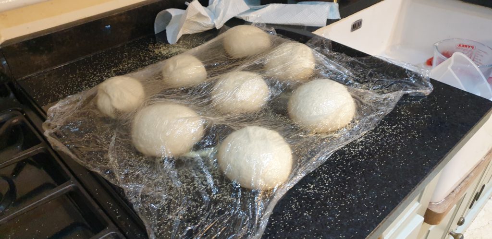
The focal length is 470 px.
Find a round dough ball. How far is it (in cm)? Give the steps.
Position in the image: (255, 158)
Opposite edges: (219, 150), (291, 166)
Span in the image = √((291 - 219)² + (166 - 150)²) = 74 px
Real span ≈ 10.8 cm
Depth = focal length × real span / span in the image = 470 × 10.8 / 74 = 68.6 cm
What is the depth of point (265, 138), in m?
0.704
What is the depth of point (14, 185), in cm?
73.4
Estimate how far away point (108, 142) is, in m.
0.735
